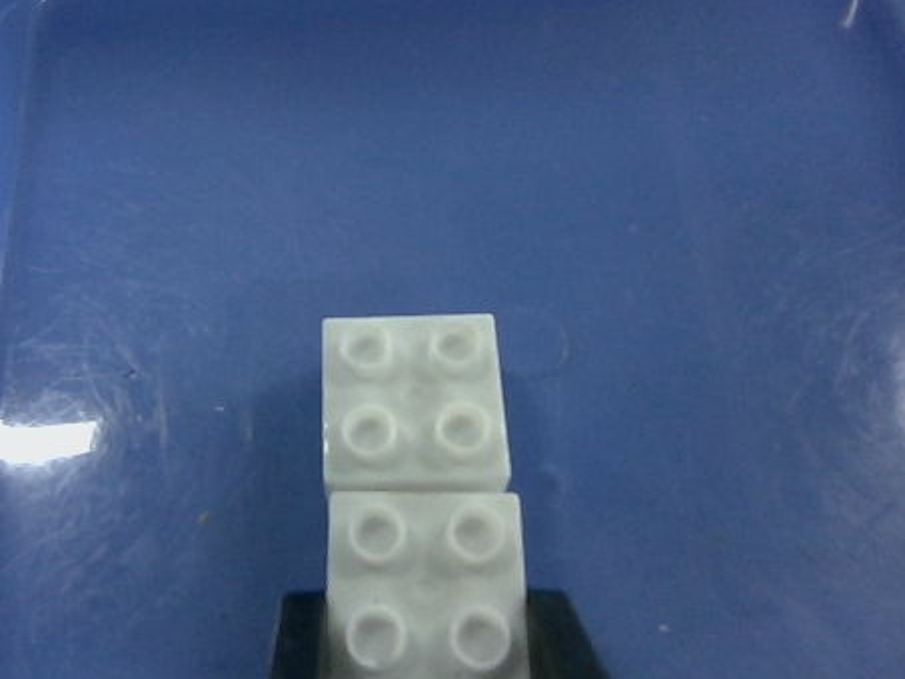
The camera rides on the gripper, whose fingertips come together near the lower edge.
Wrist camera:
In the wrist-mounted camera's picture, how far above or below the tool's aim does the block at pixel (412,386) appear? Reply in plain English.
To bring the jaws onto the block at pixel (412,386) vertically in the wrist view, the gripper should travel 45 millimetres up.
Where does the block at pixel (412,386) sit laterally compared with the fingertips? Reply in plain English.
Seen from the wrist camera, the block at pixel (412,386) is offset from the fingertips by 2 millimetres to the left.
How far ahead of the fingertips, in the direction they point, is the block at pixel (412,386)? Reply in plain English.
For the fingertips to be even with the block at pixel (412,386), the arm must advance 8 millimetres.
